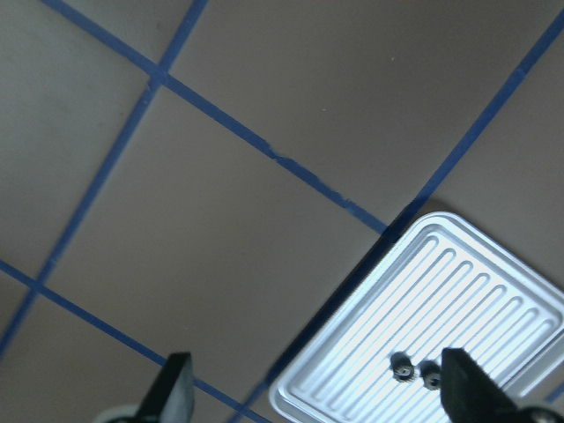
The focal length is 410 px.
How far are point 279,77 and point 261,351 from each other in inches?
10.18

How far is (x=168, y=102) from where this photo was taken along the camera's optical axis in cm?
34.0

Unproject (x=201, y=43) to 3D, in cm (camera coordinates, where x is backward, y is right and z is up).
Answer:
(-32.5, -6.5, 13.3)

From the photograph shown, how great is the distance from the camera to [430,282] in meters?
0.37

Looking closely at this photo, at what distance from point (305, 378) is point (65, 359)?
0.25 metres

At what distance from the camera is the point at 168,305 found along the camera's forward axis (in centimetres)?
39.7

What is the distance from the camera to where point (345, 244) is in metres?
0.37

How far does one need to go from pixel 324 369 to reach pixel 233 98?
27.1 cm

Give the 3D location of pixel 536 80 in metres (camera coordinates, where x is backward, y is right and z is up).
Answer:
(-0.319, 0.197, 0.102)

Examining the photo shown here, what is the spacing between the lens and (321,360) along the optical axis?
40.2cm

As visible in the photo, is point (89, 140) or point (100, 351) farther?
point (100, 351)

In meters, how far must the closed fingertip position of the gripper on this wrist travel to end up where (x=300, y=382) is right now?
0.28

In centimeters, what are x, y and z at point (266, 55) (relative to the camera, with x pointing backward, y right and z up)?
(-32.5, -1.4, 12.3)

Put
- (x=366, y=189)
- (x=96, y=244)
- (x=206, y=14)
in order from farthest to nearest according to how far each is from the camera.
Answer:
(x=96, y=244) → (x=366, y=189) → (x=206, y=14)

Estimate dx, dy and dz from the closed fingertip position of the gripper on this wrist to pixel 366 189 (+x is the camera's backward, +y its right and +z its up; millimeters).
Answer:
(-192, 59, 77)

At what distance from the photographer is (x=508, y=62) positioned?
31.6 centimetres

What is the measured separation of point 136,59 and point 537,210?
0.36m

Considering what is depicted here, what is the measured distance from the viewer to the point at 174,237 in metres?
0.38

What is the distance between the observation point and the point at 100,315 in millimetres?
405

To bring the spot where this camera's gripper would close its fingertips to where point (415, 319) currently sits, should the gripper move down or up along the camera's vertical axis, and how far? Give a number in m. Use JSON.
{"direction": "down", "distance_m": 0.044}

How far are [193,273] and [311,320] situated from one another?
12.1 centimetres

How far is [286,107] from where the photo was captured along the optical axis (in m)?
0.34

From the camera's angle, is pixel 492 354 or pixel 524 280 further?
pixel 492 354

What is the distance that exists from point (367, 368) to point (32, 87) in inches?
15.56

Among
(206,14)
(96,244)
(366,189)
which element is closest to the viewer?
(206,14)

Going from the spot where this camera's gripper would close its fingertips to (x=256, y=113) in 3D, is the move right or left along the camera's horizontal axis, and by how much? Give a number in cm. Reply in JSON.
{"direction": "left", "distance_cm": 3.5}
